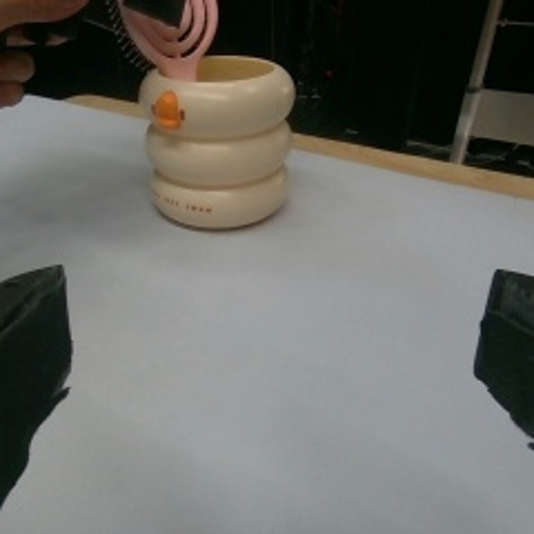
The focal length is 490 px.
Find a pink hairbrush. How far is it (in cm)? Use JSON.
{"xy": [174, 45], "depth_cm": 30.9}
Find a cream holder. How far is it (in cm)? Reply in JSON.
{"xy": [219, 136], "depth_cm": 29.7}
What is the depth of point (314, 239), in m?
0.326
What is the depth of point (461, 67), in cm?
176.7
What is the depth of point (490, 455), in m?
0.188
